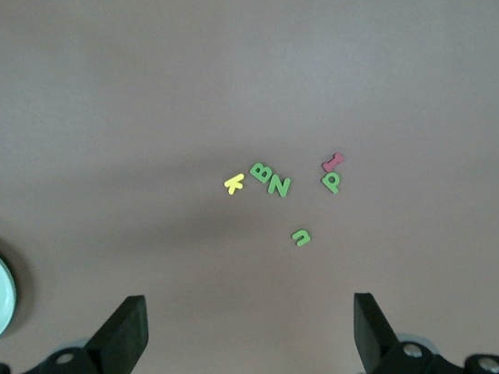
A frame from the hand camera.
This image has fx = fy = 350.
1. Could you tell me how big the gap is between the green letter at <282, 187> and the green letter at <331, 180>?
51 millimeters
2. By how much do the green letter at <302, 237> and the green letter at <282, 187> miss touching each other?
61 millimeters
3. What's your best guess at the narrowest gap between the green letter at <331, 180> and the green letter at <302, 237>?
76 millimeters
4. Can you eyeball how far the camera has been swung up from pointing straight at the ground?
13°
